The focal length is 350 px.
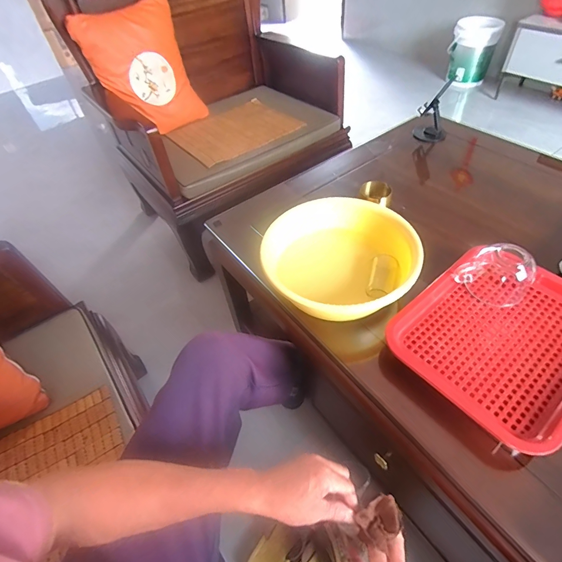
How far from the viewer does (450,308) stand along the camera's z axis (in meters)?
0.622

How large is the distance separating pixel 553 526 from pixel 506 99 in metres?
2.539

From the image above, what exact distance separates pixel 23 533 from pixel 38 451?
429 mm

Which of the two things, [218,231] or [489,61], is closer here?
[218,231]

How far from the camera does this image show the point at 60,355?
2.900 feet

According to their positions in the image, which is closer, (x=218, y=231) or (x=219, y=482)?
(x=219, y=482)

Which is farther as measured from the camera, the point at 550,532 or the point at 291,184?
the point at 291,184

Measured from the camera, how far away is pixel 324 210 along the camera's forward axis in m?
0.751

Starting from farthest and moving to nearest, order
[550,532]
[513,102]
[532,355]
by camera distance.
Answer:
[513,102] → [532,355] → [550,532]

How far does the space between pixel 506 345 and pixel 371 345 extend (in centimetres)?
22.4

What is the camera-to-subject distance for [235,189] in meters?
1.316

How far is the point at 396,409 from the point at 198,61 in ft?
5.143

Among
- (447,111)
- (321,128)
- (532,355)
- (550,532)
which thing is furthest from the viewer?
(447,111)

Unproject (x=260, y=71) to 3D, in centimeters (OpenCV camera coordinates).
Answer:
(-9.5, -98.2, 163.3)

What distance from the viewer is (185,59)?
1.472 metres

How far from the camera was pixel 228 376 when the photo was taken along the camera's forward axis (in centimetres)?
56.7

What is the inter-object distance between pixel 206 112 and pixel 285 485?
57.64 inches

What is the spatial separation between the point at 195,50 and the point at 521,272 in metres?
1.498

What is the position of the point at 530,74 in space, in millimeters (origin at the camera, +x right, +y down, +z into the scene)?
(1363, -1130, 1911)

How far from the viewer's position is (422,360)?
1.851 ft

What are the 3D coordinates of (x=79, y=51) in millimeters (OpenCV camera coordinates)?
(-697, -795, 1210)

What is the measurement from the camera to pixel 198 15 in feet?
4.465

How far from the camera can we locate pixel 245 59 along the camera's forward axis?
5.176 feet
